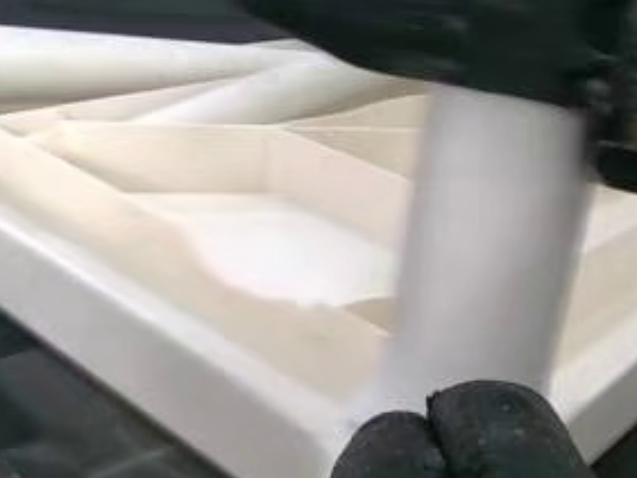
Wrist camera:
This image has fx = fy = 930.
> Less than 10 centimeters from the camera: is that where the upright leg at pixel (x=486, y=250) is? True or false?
False
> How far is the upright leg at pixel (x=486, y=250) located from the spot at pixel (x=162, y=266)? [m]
0.166 meters
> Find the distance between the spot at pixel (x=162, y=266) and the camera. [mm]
321 millimeters
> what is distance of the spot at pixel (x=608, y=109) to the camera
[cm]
15.1 centimeters
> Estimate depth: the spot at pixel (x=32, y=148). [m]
0.378 meters
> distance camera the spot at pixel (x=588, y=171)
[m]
0.173 meters
